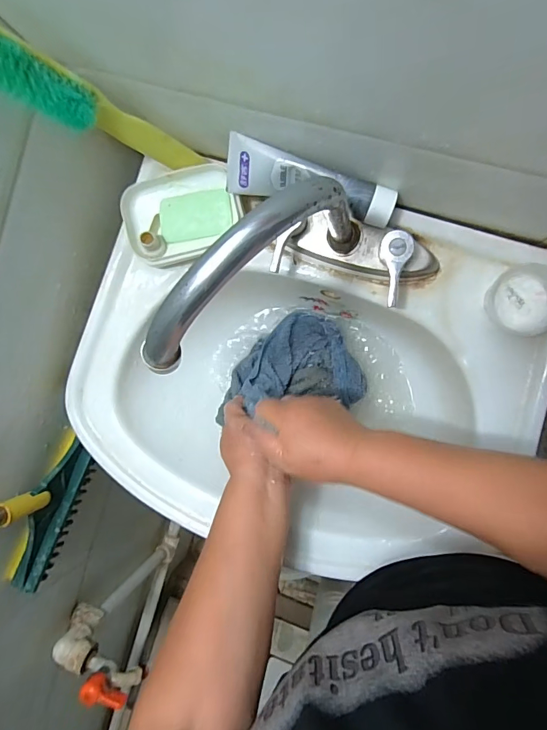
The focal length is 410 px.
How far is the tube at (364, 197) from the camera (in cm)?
36.2
